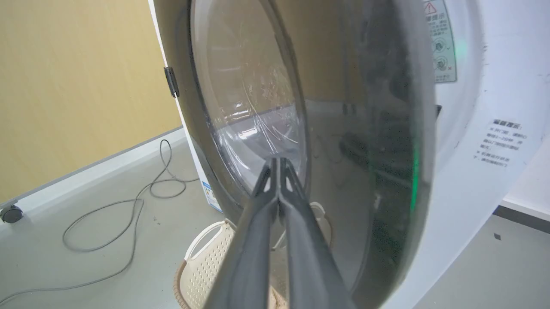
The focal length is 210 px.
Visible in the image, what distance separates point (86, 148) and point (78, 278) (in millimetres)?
572

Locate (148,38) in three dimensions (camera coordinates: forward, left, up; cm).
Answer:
(94.7, 57.4, 53.0)

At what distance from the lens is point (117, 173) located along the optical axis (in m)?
1.023

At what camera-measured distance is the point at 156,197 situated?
87.1cm

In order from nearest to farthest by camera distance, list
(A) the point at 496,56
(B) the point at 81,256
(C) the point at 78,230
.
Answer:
1. (A) the point at 496,56
2. (B) the point at 81,256
3. (C) the point at 78,230

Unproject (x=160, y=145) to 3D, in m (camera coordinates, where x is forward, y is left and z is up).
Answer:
(1.179, 0.638, 0.046)

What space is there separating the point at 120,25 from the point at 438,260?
1.260 meters

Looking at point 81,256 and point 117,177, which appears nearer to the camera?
point 81,256

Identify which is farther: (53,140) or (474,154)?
(53,140)

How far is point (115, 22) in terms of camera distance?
83.5cm

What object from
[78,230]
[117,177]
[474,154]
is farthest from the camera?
[117,177]

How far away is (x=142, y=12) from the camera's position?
892 millimetres

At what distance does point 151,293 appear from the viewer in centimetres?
55.5

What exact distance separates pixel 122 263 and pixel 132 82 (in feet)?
2.541

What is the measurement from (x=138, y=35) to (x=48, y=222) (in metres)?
0.859

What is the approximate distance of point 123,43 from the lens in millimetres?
883

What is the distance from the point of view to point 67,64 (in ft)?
2.518

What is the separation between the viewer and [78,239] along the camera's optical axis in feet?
2.319

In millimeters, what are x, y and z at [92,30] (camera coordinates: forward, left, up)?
(788, 712, 485)

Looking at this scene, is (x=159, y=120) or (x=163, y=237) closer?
(x=163, y=237)

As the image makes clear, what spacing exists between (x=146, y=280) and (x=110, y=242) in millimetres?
231

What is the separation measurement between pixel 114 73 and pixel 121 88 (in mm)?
67

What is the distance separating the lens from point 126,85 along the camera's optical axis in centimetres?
94.6
